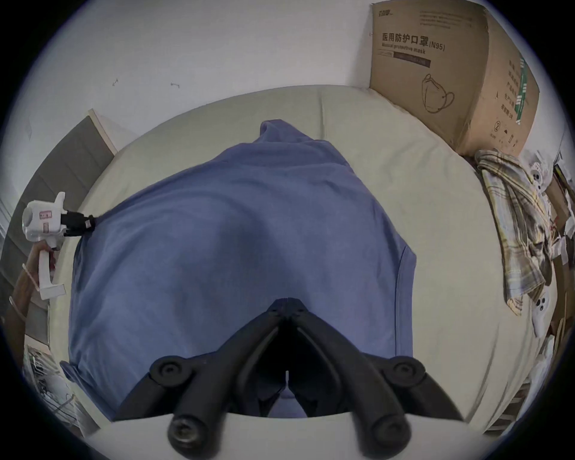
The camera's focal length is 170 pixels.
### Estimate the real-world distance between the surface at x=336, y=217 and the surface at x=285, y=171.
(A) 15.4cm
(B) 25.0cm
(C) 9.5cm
(C)

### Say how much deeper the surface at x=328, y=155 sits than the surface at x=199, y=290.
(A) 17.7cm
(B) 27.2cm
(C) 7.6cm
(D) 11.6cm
(C)

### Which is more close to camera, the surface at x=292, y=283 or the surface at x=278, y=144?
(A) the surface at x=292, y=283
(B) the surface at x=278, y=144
(A)

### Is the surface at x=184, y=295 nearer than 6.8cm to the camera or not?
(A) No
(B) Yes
(A)

